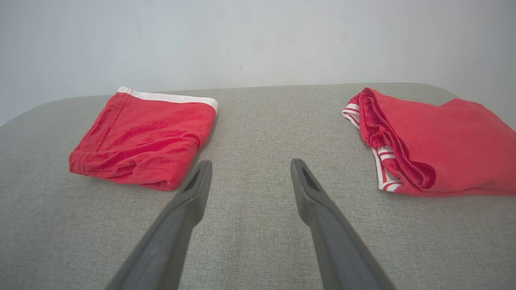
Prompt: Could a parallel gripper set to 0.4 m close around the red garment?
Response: Yes.

